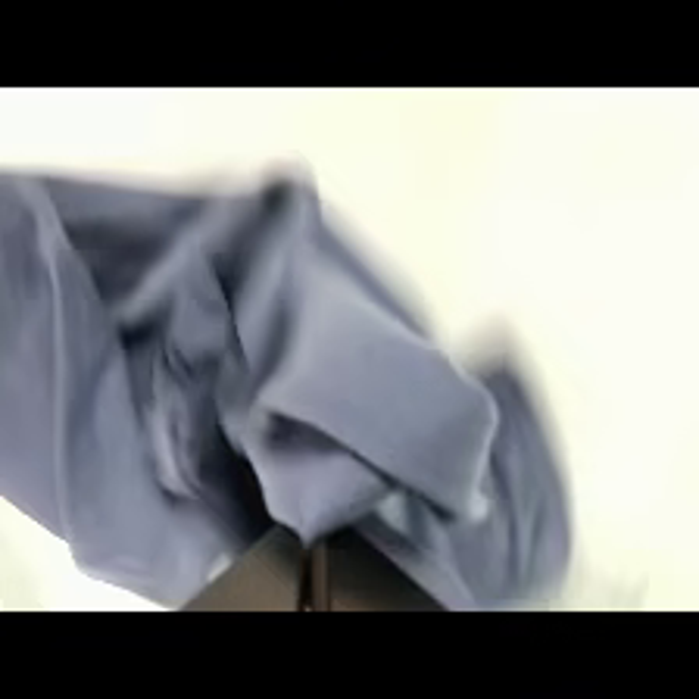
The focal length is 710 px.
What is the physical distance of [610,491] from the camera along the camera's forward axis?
336mm

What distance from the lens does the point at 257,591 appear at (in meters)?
0.138

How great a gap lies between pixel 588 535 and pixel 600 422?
5.5 cm

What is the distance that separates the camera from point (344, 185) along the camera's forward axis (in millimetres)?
389

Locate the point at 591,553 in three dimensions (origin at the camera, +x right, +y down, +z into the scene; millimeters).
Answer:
(137, 79, 341)

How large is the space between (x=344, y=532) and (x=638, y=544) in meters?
0.216

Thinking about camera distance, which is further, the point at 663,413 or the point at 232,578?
the point at 663,413

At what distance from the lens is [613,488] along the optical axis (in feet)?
1.100

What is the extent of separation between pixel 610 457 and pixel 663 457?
2.2 cm

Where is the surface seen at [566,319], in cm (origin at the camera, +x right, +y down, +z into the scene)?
(12.5, -3.3, 33.9)

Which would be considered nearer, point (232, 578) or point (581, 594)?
point (232, 578)

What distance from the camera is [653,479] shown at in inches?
12.82

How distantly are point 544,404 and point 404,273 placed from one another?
0.324 ft

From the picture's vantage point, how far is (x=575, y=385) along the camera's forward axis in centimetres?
34.0

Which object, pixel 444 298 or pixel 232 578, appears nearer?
pixel 232 578

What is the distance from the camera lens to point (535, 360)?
35.0 cm

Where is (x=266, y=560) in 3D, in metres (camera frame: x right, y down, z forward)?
(-0.008, 0.037, 0.155)

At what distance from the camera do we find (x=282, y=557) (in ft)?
0.517

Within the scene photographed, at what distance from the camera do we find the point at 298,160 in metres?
0.401

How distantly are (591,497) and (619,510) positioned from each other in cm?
1.3
